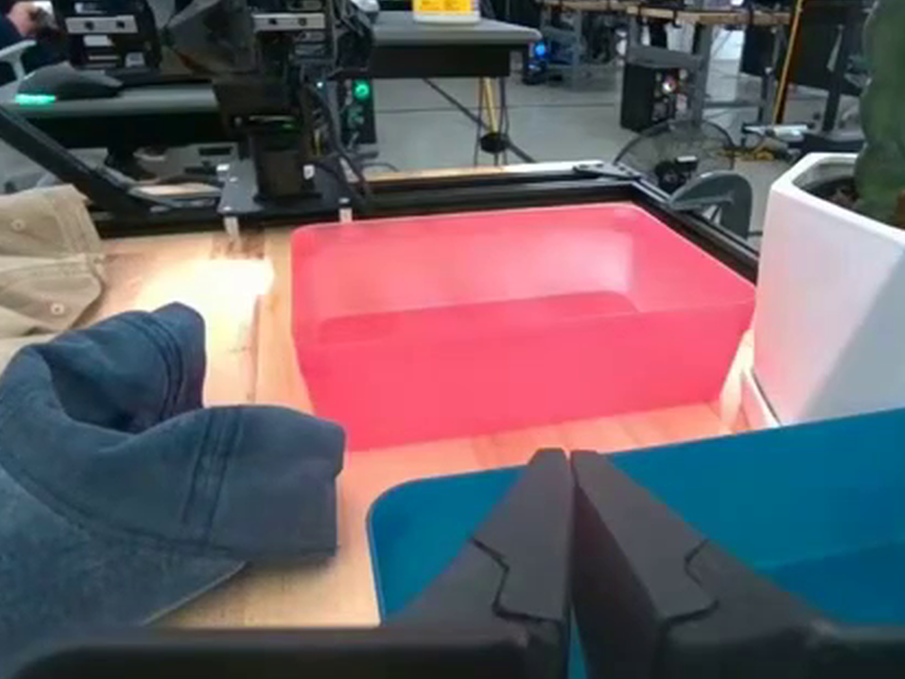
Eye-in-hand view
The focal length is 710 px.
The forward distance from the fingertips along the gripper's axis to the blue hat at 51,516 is 5 in.
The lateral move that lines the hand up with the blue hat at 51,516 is 7 in left.
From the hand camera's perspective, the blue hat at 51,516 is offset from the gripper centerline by 3 in down.
